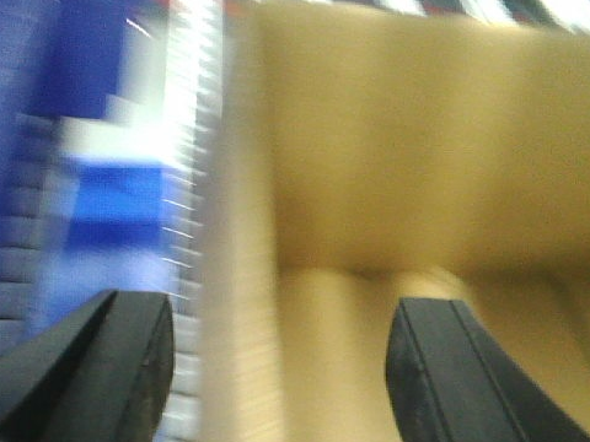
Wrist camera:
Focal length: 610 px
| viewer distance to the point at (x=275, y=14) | 324 millimetres |
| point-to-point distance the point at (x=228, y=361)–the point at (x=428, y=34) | 225 millimetres |
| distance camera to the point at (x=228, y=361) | 206 millimetres |
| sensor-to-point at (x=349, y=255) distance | 473 millimetres |
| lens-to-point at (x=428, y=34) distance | 341 millimetres |
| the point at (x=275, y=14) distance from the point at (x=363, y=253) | 209 millimetres |
